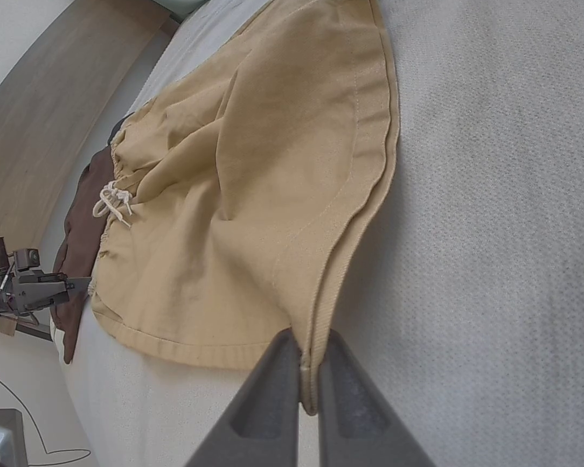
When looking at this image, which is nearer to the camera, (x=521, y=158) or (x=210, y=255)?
(x=521, y=158)

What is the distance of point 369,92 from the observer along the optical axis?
0.13 metres

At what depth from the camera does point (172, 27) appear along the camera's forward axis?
1.07 m

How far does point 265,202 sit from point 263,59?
87 millimetres

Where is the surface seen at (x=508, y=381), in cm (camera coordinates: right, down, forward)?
(6.5, 4.8, 6.8)

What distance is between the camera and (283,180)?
0.15 meters

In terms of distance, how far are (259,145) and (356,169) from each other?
2.73 inches

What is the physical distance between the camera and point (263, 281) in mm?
118

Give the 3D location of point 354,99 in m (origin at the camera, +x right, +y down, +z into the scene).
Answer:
(0.033, -0.069, 0.132)

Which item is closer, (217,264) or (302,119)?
(302,119)

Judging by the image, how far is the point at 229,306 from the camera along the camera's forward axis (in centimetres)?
15.5

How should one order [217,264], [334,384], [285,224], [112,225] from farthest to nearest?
[112,225] > [217,264] > [285,224] > [334,384]

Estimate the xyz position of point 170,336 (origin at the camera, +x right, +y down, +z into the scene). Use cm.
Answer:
(-8.1, 7.0, 17.8)

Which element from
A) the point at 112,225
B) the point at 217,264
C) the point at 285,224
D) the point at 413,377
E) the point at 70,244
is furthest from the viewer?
the point at 70,244

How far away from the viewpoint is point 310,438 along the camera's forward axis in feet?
0.35

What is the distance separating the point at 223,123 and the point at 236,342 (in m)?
0.13

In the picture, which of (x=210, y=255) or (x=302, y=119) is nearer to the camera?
(x=302, y=119)

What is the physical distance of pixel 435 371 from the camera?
0.09 m

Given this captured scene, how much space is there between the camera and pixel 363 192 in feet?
0.36

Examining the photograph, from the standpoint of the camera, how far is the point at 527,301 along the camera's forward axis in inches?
2.80

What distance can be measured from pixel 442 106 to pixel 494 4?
7.7cm

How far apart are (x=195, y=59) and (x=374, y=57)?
0.51 meters
